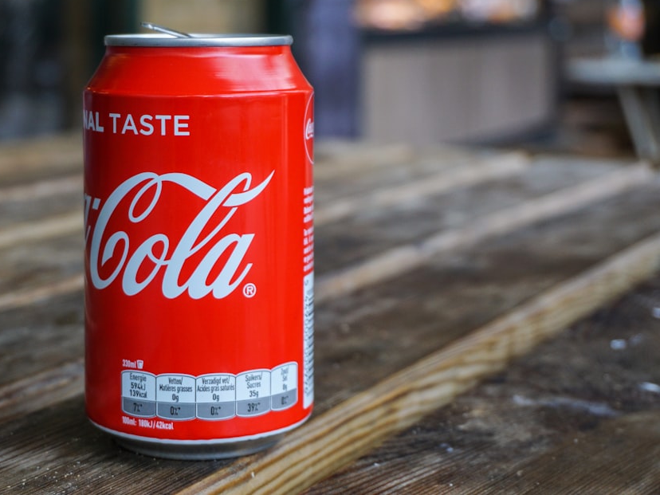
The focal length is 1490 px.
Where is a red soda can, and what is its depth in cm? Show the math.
Location: (198, 244)
Edge pixels: (198, 37), (198, 457)
Apparent size = 457 - 37 = 420 px
Real size ≈ 11.8 cm
Depth = focal length × real size / apparent size = 1490 × 11.8 / 420 = 41.9 cm
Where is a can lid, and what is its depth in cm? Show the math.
Location: (196, 40)
Edge pixels: (104, 40), (290, 40)
Apparent size = 290 - 104 = 186 px
Real size ≈ 5.2 cm
Depth = focal length × real size / apparent size = 1490 × 5.2 / 186 = 41.7 cm
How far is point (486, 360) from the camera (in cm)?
52.3
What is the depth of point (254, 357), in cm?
42.4
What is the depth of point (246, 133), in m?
0.416
